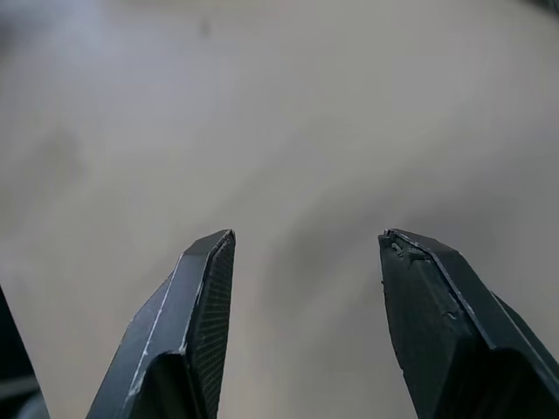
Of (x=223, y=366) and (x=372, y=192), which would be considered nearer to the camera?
(x=223, y=366)

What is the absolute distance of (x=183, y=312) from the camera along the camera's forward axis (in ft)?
0.205

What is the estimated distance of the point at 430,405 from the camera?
0.066 meters

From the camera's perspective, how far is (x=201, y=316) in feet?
0.210

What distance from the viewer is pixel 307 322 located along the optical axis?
80mm

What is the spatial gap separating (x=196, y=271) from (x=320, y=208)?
60 mm

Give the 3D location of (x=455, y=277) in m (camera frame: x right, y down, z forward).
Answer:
(0.035, 0.013, 0.067)

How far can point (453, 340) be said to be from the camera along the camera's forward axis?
0.059 m

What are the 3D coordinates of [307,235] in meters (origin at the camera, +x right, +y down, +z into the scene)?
(0.011, 0.009, 0.113)

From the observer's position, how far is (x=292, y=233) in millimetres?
116

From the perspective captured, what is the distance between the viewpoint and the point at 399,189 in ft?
0.368

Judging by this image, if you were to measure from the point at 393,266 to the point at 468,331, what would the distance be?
28 mm

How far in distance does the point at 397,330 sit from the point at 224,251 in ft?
0.145

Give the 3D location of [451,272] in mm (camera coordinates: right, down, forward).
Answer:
(35, 13, 68)

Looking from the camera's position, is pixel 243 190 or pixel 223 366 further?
pixel 243 190

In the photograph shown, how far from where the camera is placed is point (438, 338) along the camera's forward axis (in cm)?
6.4

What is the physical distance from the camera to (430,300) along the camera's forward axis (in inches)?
2.67

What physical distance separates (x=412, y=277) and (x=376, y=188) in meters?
0.046

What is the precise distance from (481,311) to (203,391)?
0.053m

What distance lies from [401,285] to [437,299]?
15 millimetres

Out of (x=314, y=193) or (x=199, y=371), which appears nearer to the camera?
(x=199, y=371)
